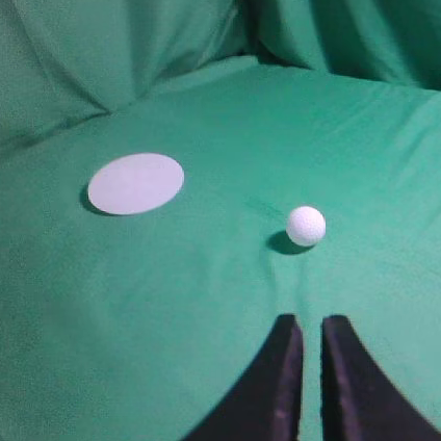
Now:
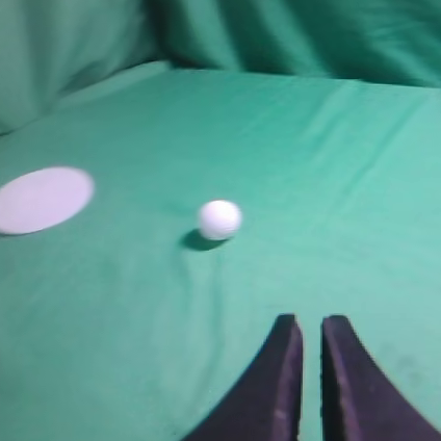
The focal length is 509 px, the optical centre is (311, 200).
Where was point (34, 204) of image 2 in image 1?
[130, 188]
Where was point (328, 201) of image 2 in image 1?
[414, 218]
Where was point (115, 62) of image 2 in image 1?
[209, 53]
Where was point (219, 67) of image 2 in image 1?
[307, 66]
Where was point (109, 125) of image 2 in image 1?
[200, 115]
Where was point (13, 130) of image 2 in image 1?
[112, 111]
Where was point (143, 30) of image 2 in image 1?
[237, 24]
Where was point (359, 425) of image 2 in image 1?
on the gripper
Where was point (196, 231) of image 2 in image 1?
[281, 234]
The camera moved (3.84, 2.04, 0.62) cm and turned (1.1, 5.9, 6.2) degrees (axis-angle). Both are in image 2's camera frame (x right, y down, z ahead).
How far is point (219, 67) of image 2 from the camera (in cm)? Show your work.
In image 1: (307, 66)
Lens distortion: small
With the camera's turn undone = (307, 66) rotated by (-1.1, -5.9, -6.2) degrees = (241, 79)
Shift in x = 241 - 219 = 22 px
Pixels from centre = 241 - 311 = -70 px
Depth = (focal length * move right - pixels from centre * move ahead) / shift = (509 * 3.84 - (-70) * 0.62) / 22 = (1954.56 - (-43.4)) / 22 = 1997.96 / 22 = 90.8 cm
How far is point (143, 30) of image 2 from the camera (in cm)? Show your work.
In image 1: (237, 24)
Lens distortion: small
With the camera's turn undone = (237, 24) rotated by (-1.1, -5.9, -6.2) degrees = (165, 43)
Shift in x = 165 - 143 = 22 px
Pixels from centre = 165 - 311 = -146 px
Depth = (focal length * move right - pixels from centre * move ahead) / shift = (509 * 3.84 - (-146) * 0.62) / 22 = (1954.56 - (-90.52)) / 22 = 2045.08 / 22 = 93.0 cm
